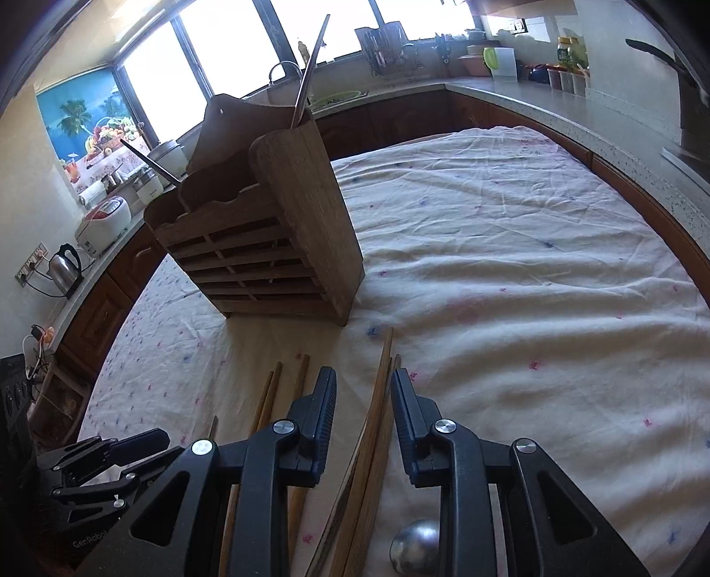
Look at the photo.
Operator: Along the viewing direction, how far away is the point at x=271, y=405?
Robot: That's 17.1 cm.
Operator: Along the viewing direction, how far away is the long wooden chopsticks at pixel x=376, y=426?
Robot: That's 14.3 cm.
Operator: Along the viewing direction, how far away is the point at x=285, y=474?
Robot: That's 6.6 cm.
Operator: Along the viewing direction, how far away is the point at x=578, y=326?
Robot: That's 13.6 cm.
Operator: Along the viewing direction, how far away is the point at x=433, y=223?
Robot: That's 25.2 cm.
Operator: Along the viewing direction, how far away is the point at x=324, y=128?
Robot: That's 104.0 cm.
